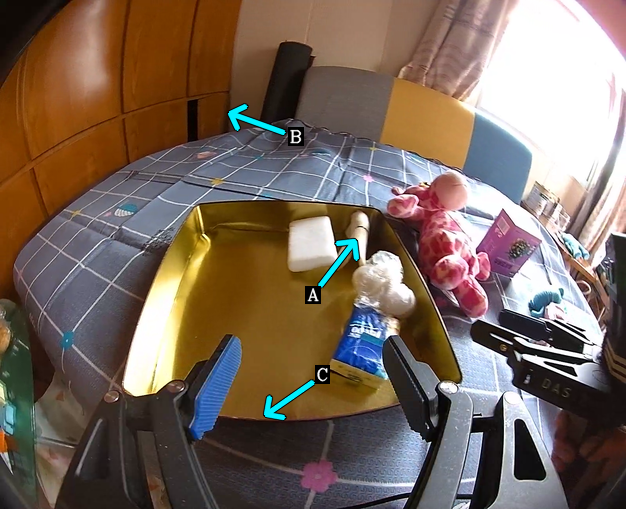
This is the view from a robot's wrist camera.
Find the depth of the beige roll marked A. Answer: 29.1 cm
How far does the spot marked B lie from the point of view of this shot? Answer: 113.5 cm
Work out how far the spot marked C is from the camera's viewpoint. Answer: 17.6 cm
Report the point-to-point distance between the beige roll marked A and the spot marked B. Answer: 134.4 cm
